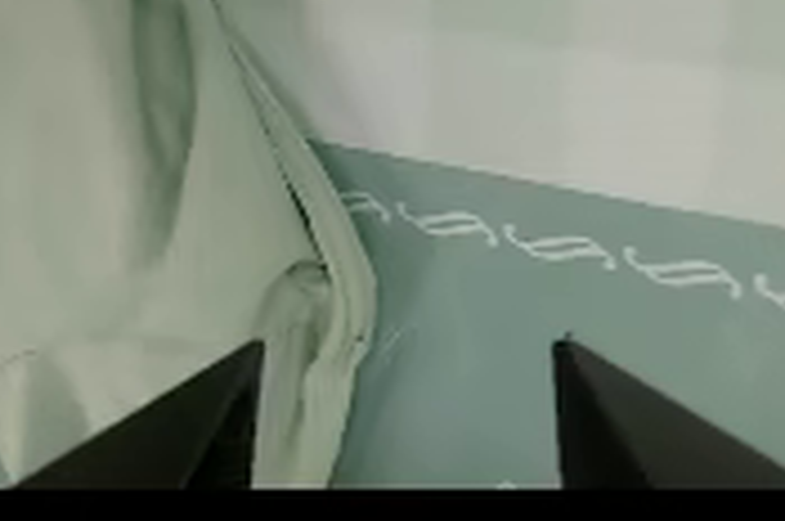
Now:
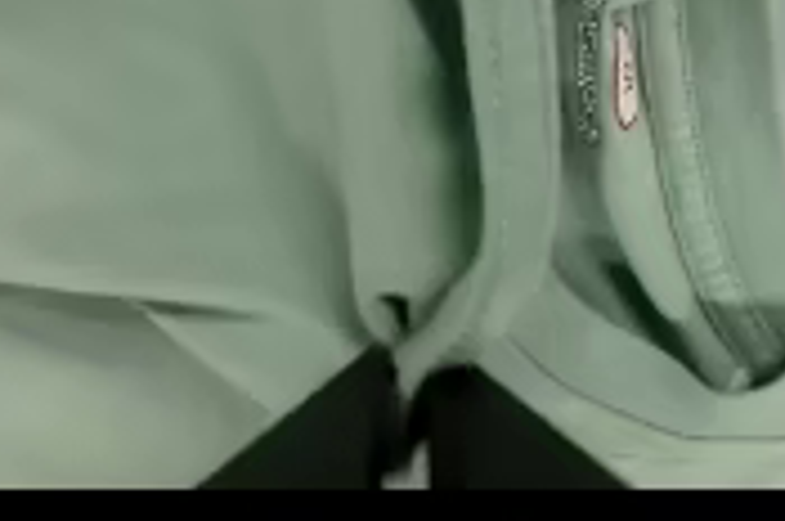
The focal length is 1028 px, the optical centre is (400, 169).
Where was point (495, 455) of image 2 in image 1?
on the gripper
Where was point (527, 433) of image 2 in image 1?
on the gripper
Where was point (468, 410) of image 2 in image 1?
on the gripper
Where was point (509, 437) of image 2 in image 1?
on the gripper
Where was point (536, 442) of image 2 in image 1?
on the gripper
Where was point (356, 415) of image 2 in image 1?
on the gripper
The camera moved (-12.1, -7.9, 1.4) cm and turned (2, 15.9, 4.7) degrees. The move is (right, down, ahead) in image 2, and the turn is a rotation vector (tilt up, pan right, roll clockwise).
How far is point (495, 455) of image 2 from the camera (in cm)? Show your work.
Same point in image 1: it moves with the camera, so can't triangulate
Depth by eye ≈ 14.2 cm
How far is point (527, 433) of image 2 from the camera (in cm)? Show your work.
Same point in image 1: it moves with the camera, so can't triangulate
Depth by eye ≈ 14.9 cm
